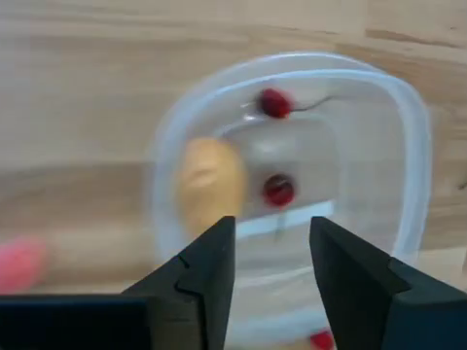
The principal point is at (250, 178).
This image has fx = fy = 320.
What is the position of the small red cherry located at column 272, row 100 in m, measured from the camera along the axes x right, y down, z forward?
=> 0.015, -0.051, 0.208
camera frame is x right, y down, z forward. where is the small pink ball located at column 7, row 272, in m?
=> -0.153, 0.060, 0.196
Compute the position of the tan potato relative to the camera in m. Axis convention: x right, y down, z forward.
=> -0.021, -0.003, 0.171
